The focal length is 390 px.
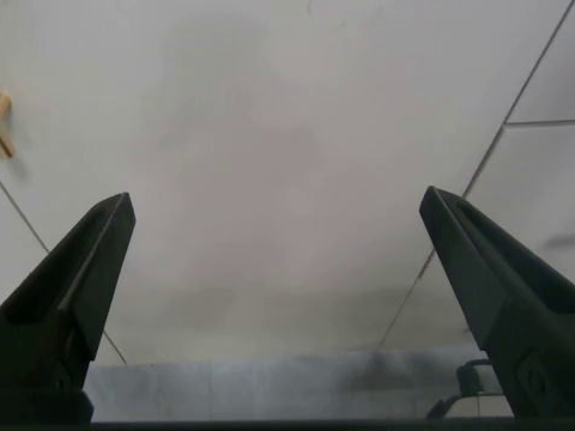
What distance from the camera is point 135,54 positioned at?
0.23 meters

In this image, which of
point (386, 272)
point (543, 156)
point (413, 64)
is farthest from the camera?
point (386, 272)

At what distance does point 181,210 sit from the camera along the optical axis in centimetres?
33.8

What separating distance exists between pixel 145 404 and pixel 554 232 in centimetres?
68.3

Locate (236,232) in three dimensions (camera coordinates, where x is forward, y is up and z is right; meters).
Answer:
(0.373, -0.017, -0.049)

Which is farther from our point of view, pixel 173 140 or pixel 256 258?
pixel 256 258

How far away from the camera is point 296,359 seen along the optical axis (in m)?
0.76

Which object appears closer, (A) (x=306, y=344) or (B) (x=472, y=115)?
(B) (x=472, y=115)

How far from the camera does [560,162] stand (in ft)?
1.16

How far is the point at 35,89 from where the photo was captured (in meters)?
0.23

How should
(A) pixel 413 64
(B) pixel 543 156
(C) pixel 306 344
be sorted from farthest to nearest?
(C) pixel 306 344 > (B) pixel 543 156 > (A) pixel 413 64

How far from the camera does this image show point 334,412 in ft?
2.31

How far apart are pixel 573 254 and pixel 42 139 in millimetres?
564

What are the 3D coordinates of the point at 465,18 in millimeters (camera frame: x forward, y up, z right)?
(241, 118, 106)

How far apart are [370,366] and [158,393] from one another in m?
0.41

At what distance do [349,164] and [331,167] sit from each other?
1.5 centimetres

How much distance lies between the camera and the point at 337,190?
13.53 inches

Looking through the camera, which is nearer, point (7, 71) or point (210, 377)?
point (7, 71)

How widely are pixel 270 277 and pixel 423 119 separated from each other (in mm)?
235

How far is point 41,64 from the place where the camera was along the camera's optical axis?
22.1 cm

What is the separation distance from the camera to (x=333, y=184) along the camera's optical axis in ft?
1.11

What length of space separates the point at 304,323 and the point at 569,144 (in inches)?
14.29

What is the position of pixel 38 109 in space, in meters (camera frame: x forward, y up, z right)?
(0.244, 0.071, -0.166)
